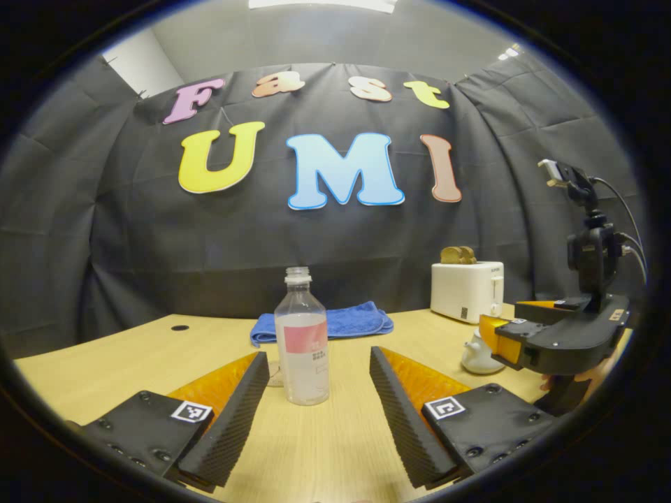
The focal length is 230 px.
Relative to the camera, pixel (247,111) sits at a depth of 715 mm.
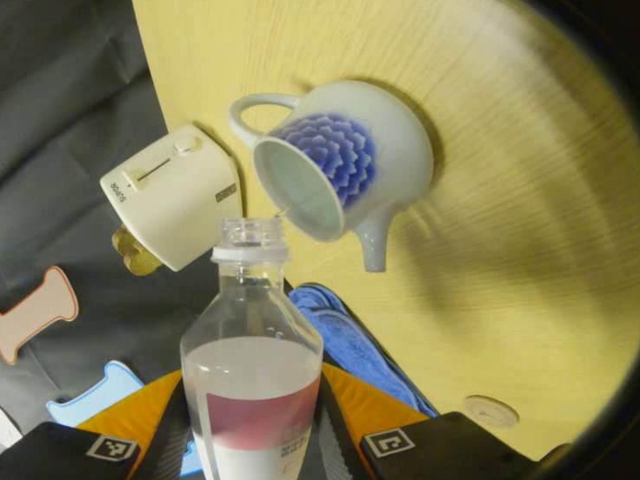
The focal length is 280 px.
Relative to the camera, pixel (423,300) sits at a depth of 237 mm.
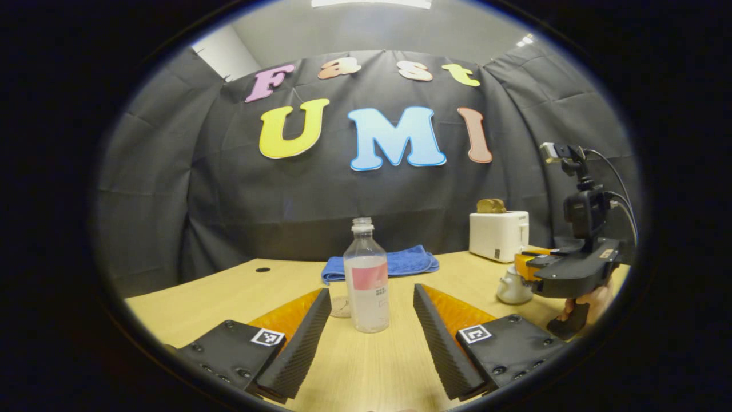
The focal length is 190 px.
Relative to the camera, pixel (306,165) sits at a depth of 705 mm.
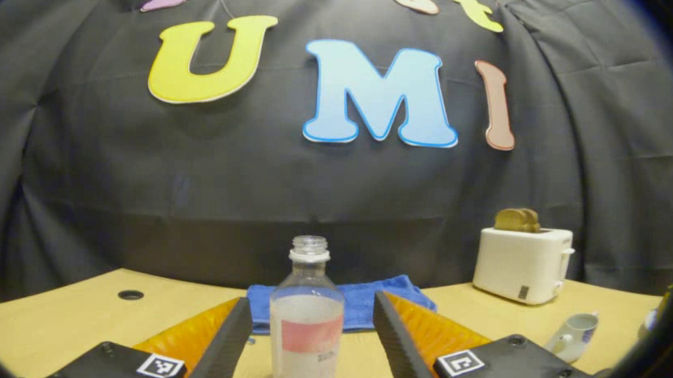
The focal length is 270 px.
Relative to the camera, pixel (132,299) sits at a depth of 359 mm.
